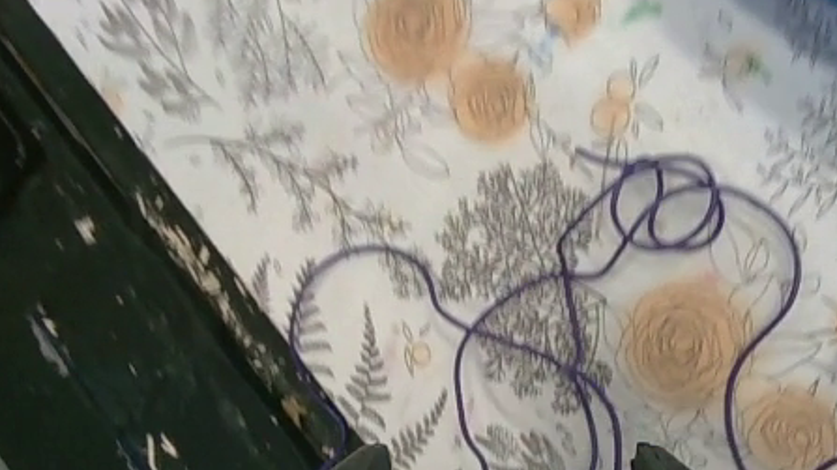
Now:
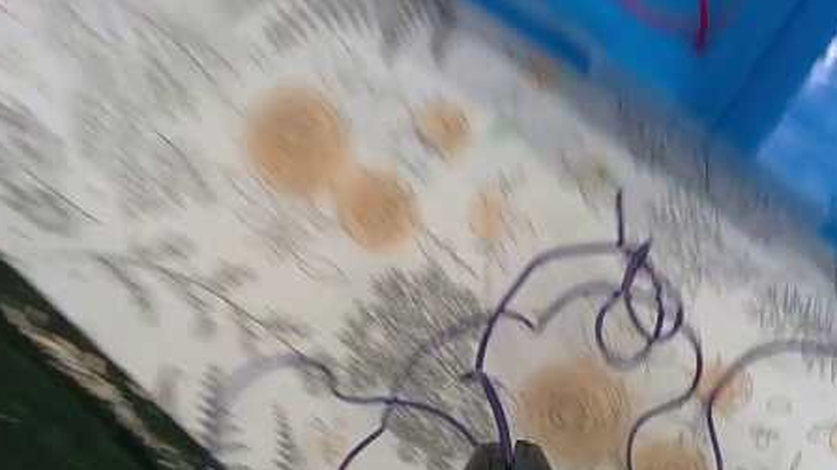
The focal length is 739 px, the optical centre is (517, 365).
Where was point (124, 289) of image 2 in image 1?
[236, 176]
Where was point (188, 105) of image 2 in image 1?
out of view
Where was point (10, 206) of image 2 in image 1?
[145, 90]
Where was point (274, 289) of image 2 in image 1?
[376, 181]
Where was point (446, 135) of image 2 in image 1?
[575, 18]
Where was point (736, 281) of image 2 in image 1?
out of view
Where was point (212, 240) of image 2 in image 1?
[322, 128]
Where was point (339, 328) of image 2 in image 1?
[439, 227]
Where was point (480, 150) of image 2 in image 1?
[611, 35]
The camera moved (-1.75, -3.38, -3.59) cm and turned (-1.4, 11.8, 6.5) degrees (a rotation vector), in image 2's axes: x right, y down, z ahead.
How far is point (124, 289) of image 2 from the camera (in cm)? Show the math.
In image 1: (236, 176)
Lens distortion: small
With the camera's turn undone = (236, 176) rotated by (1.4, -11.8, -6.5) degrees = (17, 180)
Disparity in y = 180 − 289 = -109 px
Pixels from centre = 180 − 365 = -185 px
Depth = (focal length × move down − pixels from centre × move ahead) / disparity = (739 × (-3.38) − (-185) × (-3.59)) / (-109) = (-2497.82 − 664.15) / (-109) = -3161.97 / (-109) = 29.0 cm
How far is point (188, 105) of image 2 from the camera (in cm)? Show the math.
In image 1: out of view, so can't triangulate
Estimated depth ≈ 28.1 cm
